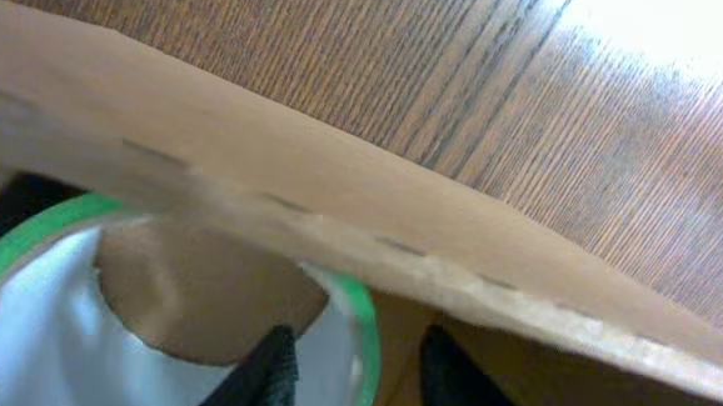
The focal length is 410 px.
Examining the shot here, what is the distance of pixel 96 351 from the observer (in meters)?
0.128

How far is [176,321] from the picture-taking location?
141mm

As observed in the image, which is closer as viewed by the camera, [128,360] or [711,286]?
[128,360]

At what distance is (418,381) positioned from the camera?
155mm

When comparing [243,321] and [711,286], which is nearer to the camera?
[243,321]

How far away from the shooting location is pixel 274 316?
5.77 inches

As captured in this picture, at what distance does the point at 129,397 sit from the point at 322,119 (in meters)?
0.109

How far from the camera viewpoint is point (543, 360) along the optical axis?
104 mm

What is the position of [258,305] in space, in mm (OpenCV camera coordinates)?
(-37, 36, 144)

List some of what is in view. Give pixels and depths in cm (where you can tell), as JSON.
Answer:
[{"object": "box wall", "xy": [275, 163]}, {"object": "green tape roll", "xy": [19, 245], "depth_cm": 9.8}]

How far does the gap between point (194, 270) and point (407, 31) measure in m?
0.104

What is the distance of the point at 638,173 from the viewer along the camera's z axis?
15.5 cm

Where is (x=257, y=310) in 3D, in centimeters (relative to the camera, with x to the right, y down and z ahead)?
(-3.7, 3.8, 14.5)

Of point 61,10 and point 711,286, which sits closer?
point 61,10

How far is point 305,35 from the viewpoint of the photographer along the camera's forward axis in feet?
0.395

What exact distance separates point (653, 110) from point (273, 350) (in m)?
0.156

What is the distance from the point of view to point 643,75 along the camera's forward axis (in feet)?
0.469

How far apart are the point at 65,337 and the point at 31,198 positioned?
0.043 metres
